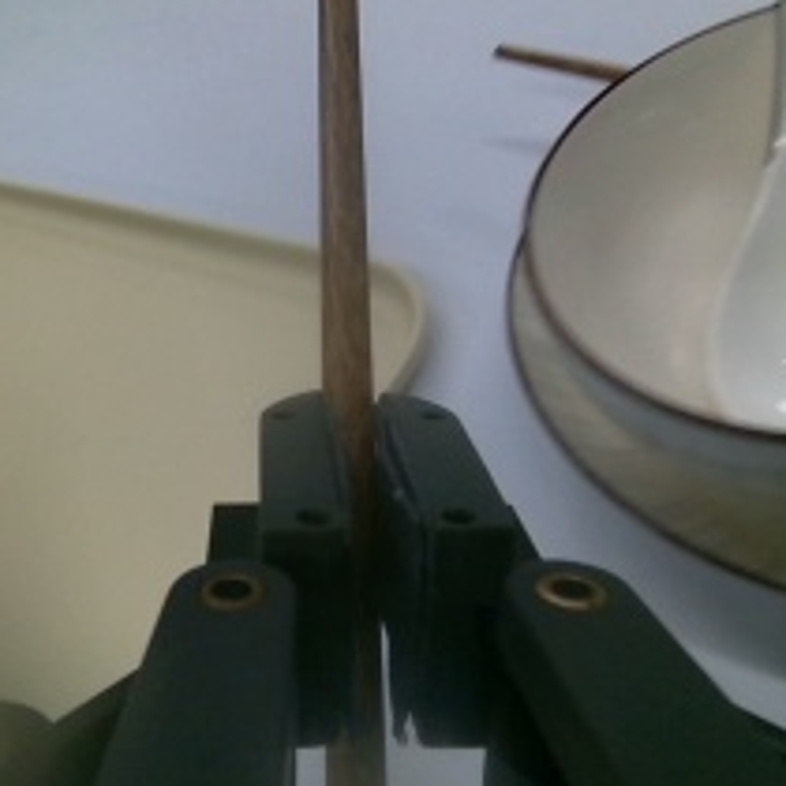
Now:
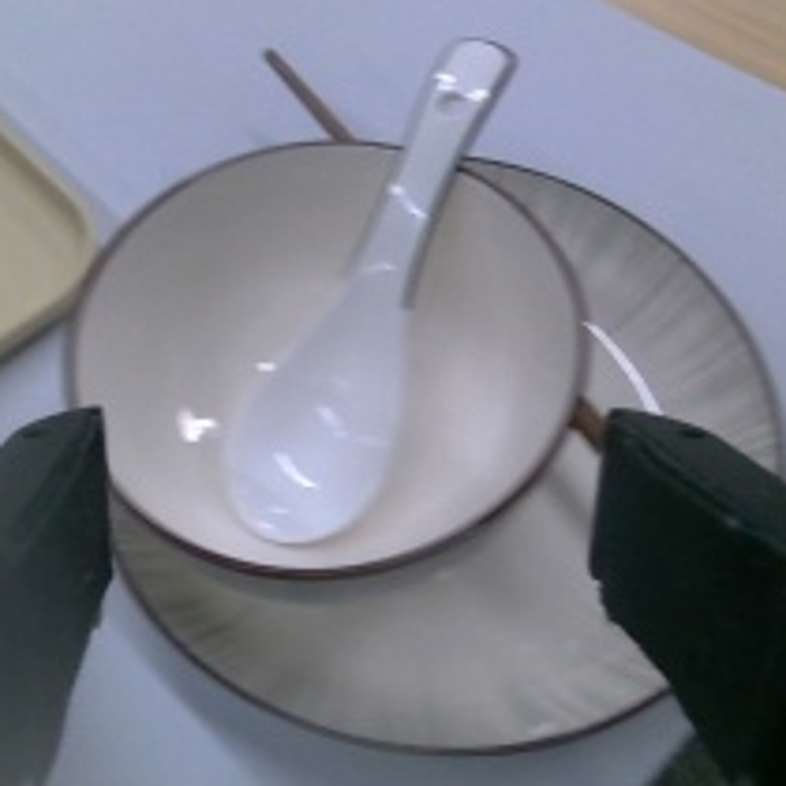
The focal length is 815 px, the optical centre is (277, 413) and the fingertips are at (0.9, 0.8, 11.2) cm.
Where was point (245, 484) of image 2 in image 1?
[781, 401]
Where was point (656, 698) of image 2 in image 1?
out of view
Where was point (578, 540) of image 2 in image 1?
out of view
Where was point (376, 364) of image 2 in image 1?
out of view
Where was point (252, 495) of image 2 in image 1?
out of view
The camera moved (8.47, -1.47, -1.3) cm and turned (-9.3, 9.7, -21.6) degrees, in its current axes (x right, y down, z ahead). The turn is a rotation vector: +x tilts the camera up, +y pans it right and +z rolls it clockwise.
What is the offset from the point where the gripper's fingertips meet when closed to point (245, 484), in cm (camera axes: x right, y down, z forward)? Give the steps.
Match in image 1: (781, 401)
Lens distortion: small
Without the rotation = (781, 401) rotated by (9.3, -9.7, 21.6) degrees = (604, 424)
Shift in x = 604 − 245 = 359 px
Pixels from centre = 604 − 277 = 327 px
Depth = (focal length × move right − pixels from centre × move ahead) ÷ shift = (815 × 8.47 − 327 × (-1.3)) ÷ 359 = (6903.05 − (-425.1)) ÷ 359 = 7328.15 ÷ 359 = 20.4 cm
Right of the camera = (x − centre x) × depth ÷ focal length = (245 − 277) × 20.4 ÷ 815 = -0.8 cm
Down from the camera = (y − centre y) × depth ÷ focal length = (484 − 413) × 20.4 ÷ 815 = 1.8 cm
From the fingertips = (right, down, depth) − fingertips = (-0.8, 1.8, 20.4) − (0.9, 0.8, 11.2) = (-1.7, 1.0, 9.2) cm
Between the fingers? no
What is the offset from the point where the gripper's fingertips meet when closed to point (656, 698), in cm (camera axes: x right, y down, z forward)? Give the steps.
Match in image 1: out of view, so can't triangulate
Depth ≈ 17.8 cm
Right of the camera = (x − centre x) × depth ÷ focal length = (656 − 277) × 17.8 ÷ 815 = 8.3 cm
Down from the camera = (y − centre y) × depth ÷ focal length = (698 − 413) × 17.8 ÷ 815 = 6.2 cm
From the fingertips = (right, down, depth) − fingertips = (8.3, 6.2, 17.8) − (0.9, 0.8, 11.2) = (7.4, 5.4, 6.6) cm
Between the fingers? no
